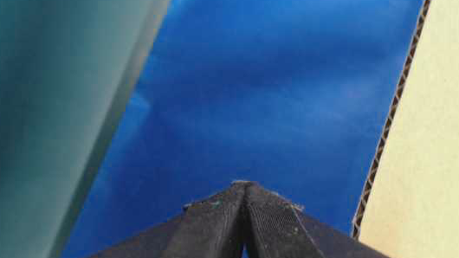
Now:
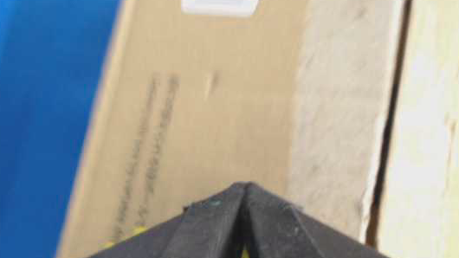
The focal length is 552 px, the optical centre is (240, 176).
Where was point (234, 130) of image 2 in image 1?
out of view
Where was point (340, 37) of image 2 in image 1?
out of view
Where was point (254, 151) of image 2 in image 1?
out of view
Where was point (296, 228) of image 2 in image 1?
on the gripper
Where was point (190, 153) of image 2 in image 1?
out of view
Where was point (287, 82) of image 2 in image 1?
out of view
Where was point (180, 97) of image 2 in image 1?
out of view
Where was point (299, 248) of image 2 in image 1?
on the gripper
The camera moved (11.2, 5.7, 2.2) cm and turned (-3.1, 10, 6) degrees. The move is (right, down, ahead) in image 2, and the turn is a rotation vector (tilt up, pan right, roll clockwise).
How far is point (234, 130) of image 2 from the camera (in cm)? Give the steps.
Match in image 1: out of view, so can't triangulate
Depth by eye ≈ 19.3 cm
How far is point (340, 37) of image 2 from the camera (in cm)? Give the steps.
Match in image 1: out of view, so can't triangulate
Depth by eye ≈ 20.1 cm
